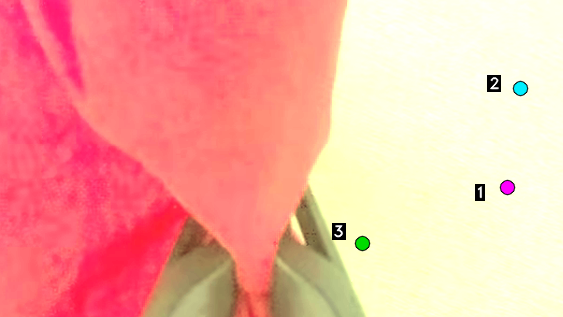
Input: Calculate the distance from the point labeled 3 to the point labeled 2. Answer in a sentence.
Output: Taking depth into account, the point labeled 3 and the point labeled 2 are 0.125 m apart.
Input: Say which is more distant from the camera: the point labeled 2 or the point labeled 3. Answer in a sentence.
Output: Of the point labeled 2 and the point labeled 3, the more distant from the viewpoint is the point labeled 2.
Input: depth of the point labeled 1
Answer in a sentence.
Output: The camera's distance to the point labeled 1 comes out to 0.265 m.
